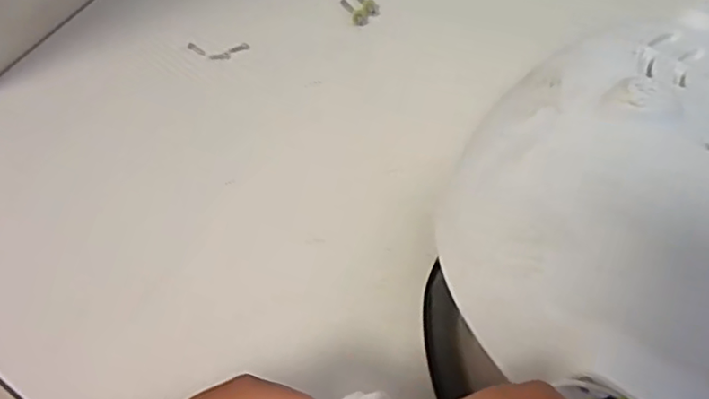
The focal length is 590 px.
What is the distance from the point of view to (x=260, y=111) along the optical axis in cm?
38.9

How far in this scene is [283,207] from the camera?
14.35 inches

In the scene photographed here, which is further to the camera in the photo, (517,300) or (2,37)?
(2,37)

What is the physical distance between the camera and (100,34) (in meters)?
0.40

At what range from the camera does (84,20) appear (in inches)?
15.95

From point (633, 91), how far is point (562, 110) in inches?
1.19

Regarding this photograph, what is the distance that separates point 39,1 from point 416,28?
26.8 cm

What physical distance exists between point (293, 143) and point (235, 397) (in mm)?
197

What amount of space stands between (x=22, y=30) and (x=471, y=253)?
325 mm

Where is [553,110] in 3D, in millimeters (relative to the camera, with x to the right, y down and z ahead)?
(84, -39, 267)

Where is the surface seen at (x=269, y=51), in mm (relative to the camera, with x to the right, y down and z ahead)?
(-63, -107, 415)

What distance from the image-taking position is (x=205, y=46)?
1.328ft

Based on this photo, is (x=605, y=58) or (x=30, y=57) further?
(x=30, y=57)

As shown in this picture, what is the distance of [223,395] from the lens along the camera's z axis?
221 mm

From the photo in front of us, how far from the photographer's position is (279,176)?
0.37m

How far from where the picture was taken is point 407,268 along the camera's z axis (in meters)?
0.36

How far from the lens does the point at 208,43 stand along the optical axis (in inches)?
15.98

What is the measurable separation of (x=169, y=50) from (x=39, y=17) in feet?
0.30

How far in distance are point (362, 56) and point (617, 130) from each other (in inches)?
8.78

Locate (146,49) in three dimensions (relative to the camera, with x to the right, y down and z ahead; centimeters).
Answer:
(-14.7, -10.6, 39.3)
